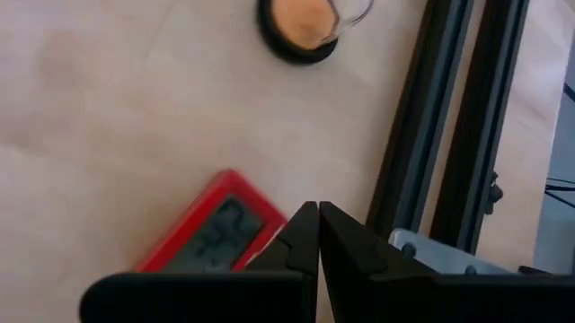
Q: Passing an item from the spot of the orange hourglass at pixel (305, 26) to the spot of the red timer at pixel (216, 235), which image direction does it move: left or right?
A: Left.
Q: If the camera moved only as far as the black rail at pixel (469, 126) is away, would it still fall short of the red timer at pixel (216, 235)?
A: No.
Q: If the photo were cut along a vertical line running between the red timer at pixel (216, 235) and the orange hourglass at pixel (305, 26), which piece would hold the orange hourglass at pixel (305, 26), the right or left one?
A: Right.
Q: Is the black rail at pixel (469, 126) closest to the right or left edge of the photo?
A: Right.
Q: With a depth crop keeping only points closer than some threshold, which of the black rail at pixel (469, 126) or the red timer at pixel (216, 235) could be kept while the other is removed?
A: The red timer.
